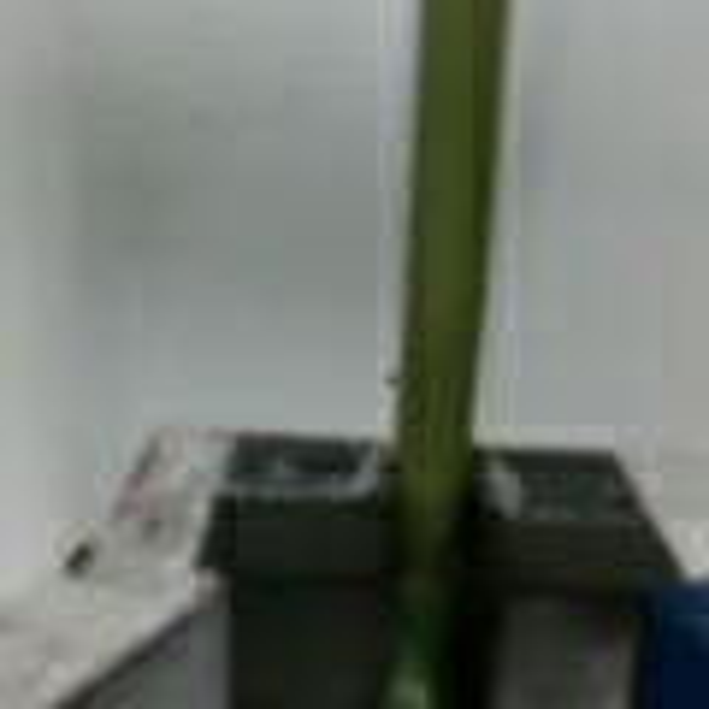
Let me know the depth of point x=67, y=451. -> 220 mm or so.
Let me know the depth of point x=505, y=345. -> 215 mm or so.
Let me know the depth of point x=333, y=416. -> 221 mm or so.
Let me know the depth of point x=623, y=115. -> 194 mm or so.
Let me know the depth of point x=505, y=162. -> 196 mm or so.
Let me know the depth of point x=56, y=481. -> 224 mm or so.
